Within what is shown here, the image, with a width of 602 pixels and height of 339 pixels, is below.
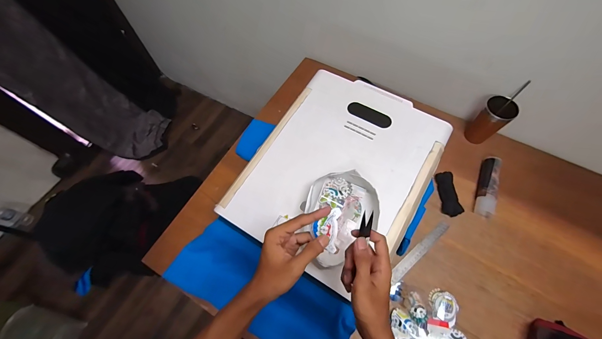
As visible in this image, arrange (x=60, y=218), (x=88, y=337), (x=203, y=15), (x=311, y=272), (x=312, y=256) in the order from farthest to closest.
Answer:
(x=203, y=15) → (x=88, y=337) → (x=60, y=218) → (x=311, y=272) → (x=312, y=256)

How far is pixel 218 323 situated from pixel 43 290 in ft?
5.241

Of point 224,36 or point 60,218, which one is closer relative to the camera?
point 60,218

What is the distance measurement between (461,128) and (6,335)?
7.247ft

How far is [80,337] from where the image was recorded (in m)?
1.338

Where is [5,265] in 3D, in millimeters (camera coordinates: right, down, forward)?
(-1632, 528, 1470)

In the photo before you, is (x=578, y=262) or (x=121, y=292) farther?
(x=121, y=292)

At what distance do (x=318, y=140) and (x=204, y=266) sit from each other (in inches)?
17.86

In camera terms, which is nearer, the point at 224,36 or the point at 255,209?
the point at 255,209

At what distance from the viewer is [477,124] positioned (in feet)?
2.610

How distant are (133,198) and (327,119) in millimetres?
705

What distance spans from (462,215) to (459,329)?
0.943 ft

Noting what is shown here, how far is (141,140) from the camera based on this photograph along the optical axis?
6.065ft

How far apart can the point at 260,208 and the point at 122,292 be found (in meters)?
1.299

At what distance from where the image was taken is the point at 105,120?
1.750 m

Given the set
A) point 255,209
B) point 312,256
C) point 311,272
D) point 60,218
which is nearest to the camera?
point 312,256

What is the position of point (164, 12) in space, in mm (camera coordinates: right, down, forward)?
(-987, -1132, 1923)

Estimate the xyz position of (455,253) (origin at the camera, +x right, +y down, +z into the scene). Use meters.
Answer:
(0.415, 0.226, 0.717)

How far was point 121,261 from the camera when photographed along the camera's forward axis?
2.860 ft

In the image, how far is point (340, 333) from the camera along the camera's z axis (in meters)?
0.617

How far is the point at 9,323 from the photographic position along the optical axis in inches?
50.80

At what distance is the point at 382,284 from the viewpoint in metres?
0.363

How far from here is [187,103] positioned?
2009 mm
